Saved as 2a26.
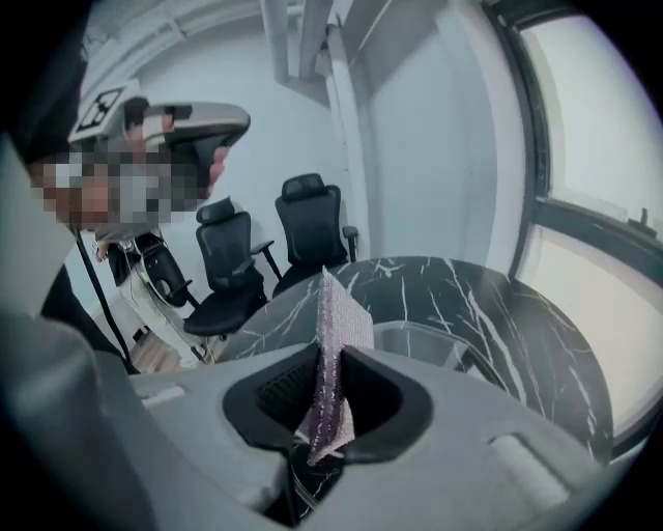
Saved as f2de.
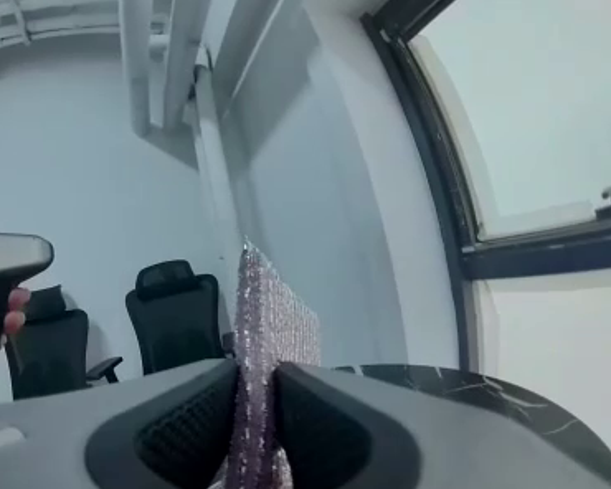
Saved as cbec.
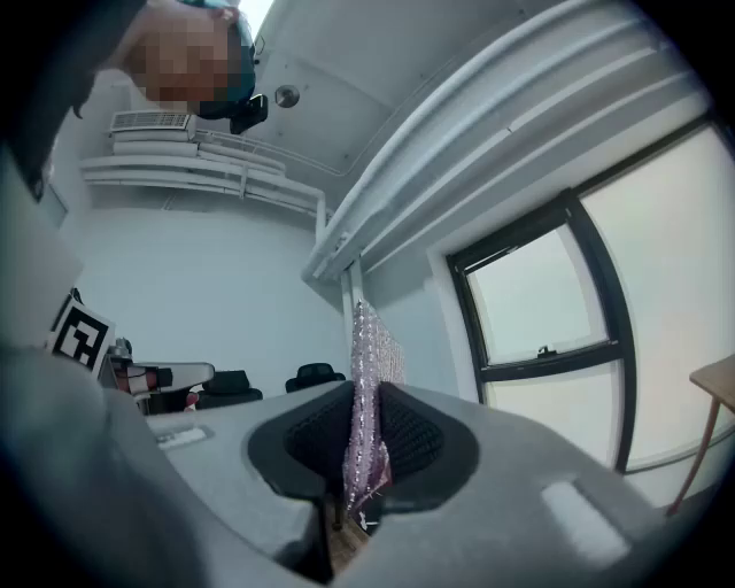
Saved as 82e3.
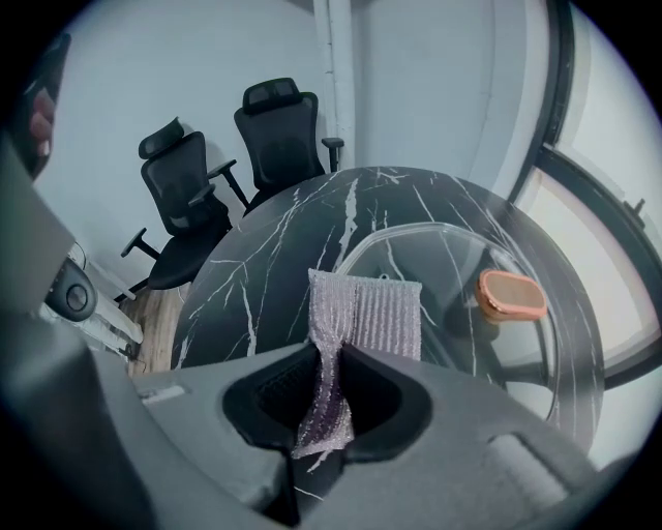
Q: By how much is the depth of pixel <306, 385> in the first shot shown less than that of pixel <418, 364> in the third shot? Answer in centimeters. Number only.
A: 105.4
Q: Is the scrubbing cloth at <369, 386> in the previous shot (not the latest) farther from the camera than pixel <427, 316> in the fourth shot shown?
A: nope
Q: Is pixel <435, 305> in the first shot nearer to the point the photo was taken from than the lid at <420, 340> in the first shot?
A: nope
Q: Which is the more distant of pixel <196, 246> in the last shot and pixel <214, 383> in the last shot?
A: pixel <196, 246> in the last shot
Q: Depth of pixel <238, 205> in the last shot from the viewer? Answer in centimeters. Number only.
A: 104.9
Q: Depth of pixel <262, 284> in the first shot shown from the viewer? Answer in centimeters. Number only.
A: 113.9
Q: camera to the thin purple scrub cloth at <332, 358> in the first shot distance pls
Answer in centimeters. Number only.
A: 9.9
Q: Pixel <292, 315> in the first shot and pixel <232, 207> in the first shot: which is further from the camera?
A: pixel <232, 207> in the first shot
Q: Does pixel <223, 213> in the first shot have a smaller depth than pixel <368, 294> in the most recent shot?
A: nope
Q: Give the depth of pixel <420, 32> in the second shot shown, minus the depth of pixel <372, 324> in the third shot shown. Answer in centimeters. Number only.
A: 52.5
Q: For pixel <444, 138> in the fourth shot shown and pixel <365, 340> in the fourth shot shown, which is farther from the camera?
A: pixel <444, 138> in the fourth shot shown
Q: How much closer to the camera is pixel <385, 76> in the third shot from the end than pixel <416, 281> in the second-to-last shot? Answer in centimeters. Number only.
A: 49.5
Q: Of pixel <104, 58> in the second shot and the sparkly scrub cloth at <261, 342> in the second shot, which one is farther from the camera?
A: pixel <104, 58> in the second shot
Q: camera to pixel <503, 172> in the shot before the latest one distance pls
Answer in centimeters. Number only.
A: 70.1
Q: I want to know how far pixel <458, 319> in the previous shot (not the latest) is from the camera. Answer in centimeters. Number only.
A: 108.7
